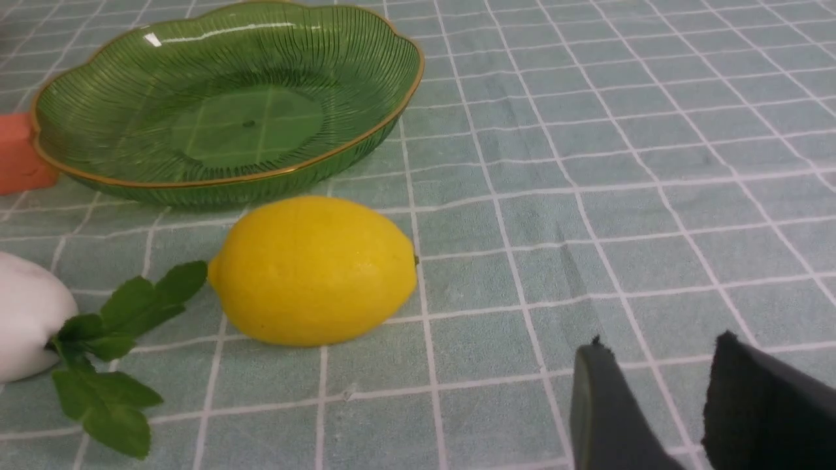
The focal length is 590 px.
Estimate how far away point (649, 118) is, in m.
0.398
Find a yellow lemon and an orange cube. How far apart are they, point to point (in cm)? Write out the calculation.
Yellow lemon: pixel (313, 270), depth ≈ 23.4 cm
Orange cube: pixel (17, 162), depth ≈ 36.2 cm
Offset across the image ≈ 21.4 cm
Depth offset = 36.2 - 23.4 = 12.8 cm
Distance = √(offset across the image² + depth offset²) = √(21.4² + 12.8²) = 24.9 cm
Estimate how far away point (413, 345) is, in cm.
26.8
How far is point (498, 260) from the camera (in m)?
0.306
